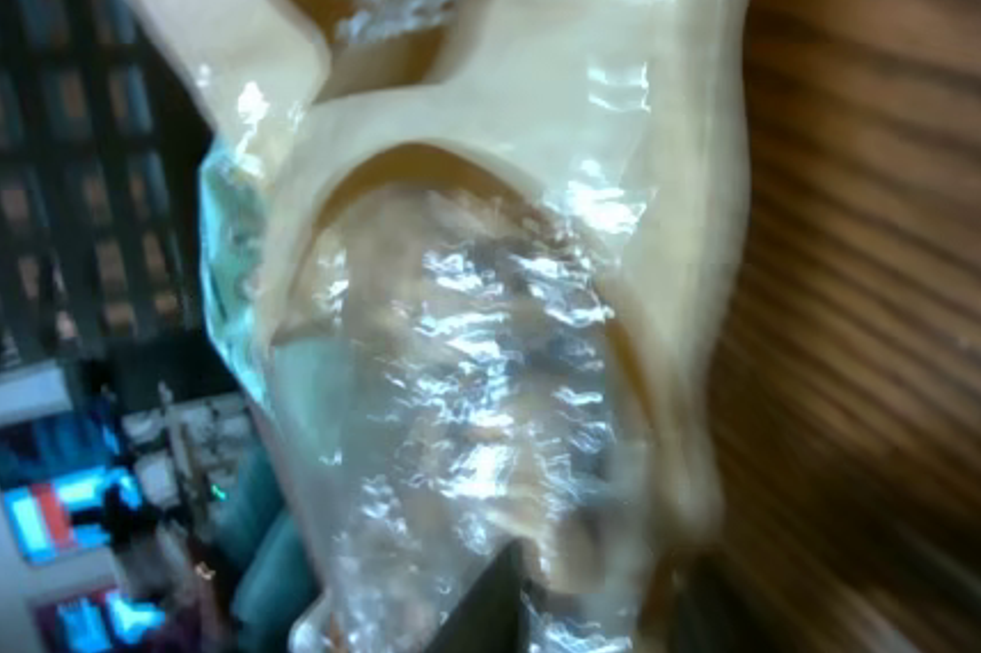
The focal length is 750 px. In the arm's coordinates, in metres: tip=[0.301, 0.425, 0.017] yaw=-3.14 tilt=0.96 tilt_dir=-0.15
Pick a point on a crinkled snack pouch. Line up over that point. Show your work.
Crinkled snack pouch: pixel (493, 310)
Going straight down, the gripper lands at: (596, 578)
Error right in the image ~ -0.020 m
Error up in the image ~ 0.032 m
Image right, in the arm's axes = (cos(yaw), sin(yaw)) = (cos(-3.14), sin(-3.14)) = (-1.000, -0.002)
Image up, in the arm's axes = (-sin(yaw), cos(yaw)) = (0.002, -1.000)
Move = error right * image right + error up * image up = -0.020 * (-1.000, -0.002) + 0.032 * (0.002, -1.000) = (0.020, -0.032) m
Target = tip + move = (0.301, 0.425) + (0.020, -0.032) = (0.321, 0.393) m
Length of the move = sqrt(0.020**2 + (-0.032)**2) = 0.038 m
Already lined up (within 0.02 m)? 0.038 >= 0.02, so no
